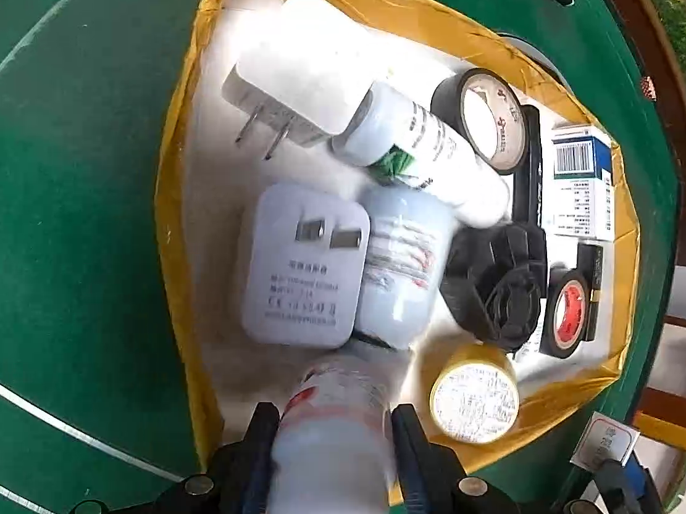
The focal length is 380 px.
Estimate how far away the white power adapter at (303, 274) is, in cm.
12.0
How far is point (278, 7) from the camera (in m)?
0.11
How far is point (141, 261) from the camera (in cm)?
11.7
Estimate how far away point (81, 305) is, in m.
0.11
